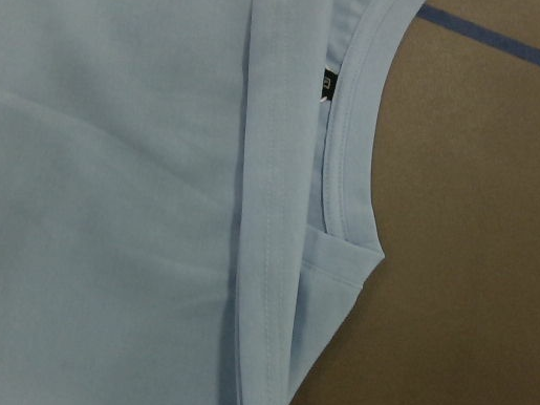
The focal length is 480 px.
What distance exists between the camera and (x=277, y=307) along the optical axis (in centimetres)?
22.4

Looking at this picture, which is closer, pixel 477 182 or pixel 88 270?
pixel 88 270

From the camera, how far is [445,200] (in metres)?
0.249

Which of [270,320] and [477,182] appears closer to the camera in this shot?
[270,320]

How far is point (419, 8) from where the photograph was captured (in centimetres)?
27.6

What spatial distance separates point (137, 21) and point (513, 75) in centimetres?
20.7

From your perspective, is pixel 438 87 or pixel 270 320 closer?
pixel 270 320

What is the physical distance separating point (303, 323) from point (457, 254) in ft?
0.280

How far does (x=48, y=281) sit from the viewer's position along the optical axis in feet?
0.702

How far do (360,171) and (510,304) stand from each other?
98mm

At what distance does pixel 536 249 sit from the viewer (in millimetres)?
248

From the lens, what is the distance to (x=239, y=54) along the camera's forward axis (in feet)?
0.829

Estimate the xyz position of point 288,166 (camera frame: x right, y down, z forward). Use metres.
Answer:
(0.009, -0.018, 0.241)

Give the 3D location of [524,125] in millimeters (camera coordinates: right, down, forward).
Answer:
(138, -42, 266)

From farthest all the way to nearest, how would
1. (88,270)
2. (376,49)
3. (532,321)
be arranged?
(376,49) → (532,321) → (88,270)

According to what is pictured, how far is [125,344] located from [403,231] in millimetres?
142

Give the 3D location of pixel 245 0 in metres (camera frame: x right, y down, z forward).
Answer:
(-0.013, -0.108, 0.261)

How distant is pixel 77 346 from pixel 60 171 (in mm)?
81

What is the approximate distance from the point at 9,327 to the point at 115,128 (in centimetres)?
10.2

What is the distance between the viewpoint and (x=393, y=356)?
0.743ft

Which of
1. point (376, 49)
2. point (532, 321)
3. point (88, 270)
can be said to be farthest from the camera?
point (376, 49)

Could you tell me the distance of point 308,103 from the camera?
25.1 centimetres

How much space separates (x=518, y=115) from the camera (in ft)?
0.875
